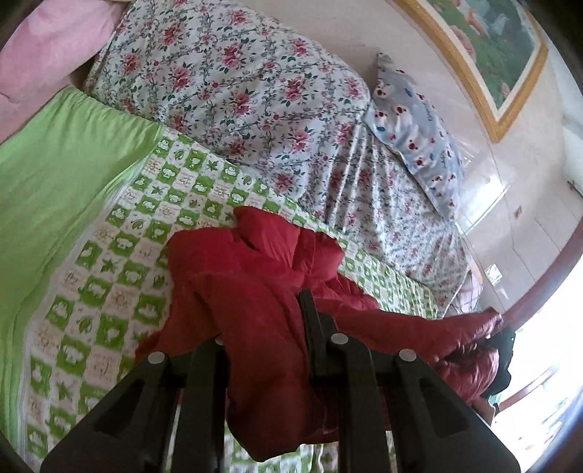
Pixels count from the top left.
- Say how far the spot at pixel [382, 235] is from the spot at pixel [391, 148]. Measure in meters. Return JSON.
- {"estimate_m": 0.274}
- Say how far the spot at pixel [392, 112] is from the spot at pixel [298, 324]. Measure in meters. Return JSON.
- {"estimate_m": 0.538}
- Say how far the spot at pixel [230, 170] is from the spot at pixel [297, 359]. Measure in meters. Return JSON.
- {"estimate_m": 0.437}
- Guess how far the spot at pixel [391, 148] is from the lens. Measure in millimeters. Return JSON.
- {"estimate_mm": 485}
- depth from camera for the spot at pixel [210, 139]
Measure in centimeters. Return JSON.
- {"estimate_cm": 42.5}
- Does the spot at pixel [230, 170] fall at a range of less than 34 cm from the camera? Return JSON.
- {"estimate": false}
